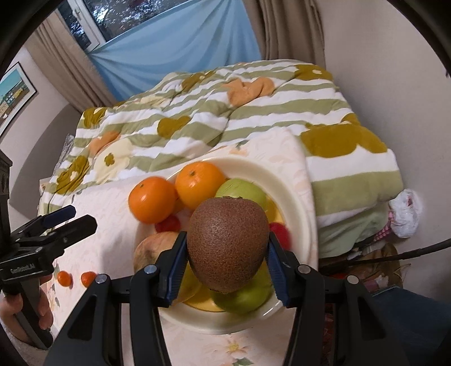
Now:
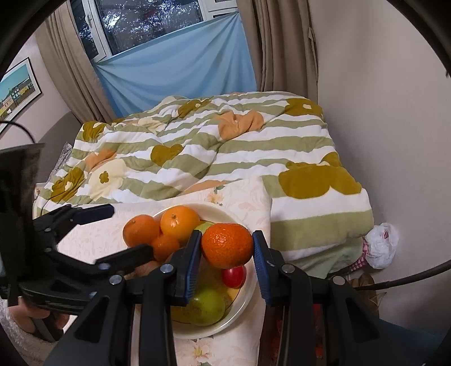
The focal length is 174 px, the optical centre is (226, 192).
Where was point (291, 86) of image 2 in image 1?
[297, 55]
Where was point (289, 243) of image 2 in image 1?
[320, 207]
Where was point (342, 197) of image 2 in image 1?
[370, 156]
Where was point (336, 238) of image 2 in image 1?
[368, 200]
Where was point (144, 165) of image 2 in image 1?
[150, 141]
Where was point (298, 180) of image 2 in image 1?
[323, 139]
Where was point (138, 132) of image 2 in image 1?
[142, 110]
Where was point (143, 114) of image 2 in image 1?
[144, 94]
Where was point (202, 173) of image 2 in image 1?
[215, 140]
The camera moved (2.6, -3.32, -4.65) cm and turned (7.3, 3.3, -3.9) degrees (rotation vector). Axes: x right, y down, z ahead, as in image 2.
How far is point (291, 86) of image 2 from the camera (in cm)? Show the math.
In image 1: (297, 55)
Lens distortion: too large to triangulate
Depth by eye: about 103.9 cm
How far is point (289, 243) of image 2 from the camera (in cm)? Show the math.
In image 1: (320, 207)
Lens distortion: too large to triangulate
Depth by eye: about 37.3 cm
